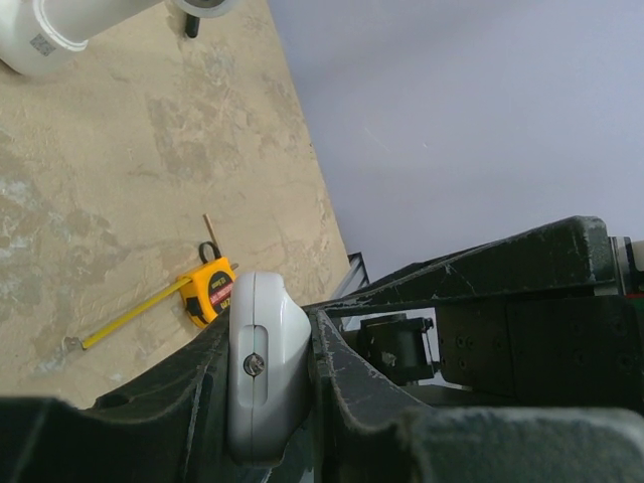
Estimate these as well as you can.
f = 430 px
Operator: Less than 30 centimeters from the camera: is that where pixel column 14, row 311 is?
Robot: Yes.
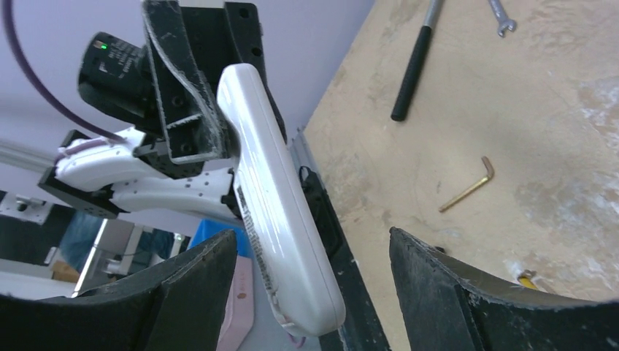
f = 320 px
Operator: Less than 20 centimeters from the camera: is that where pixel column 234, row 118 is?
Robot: Yes.
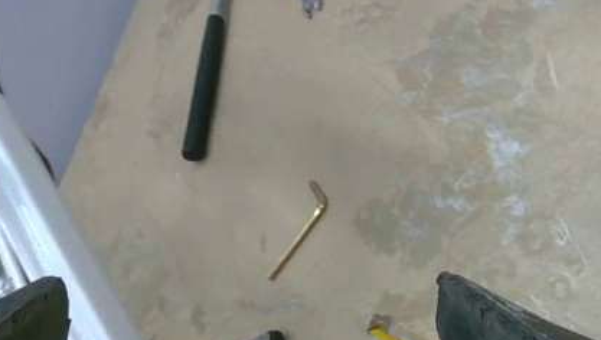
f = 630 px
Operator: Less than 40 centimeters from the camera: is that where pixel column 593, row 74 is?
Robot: Yes.
